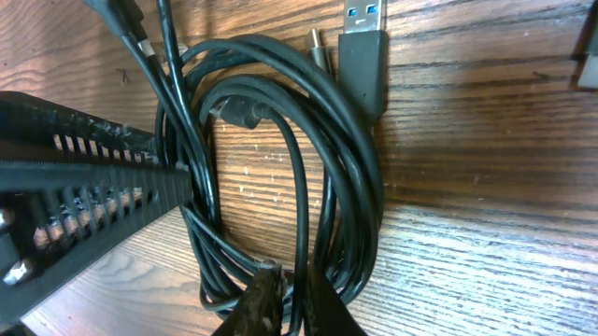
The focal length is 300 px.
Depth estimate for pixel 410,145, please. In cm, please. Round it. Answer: 10 cm
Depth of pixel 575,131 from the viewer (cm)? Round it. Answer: 8 cm
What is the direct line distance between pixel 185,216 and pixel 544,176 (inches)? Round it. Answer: 6 in
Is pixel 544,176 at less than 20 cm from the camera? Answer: yep
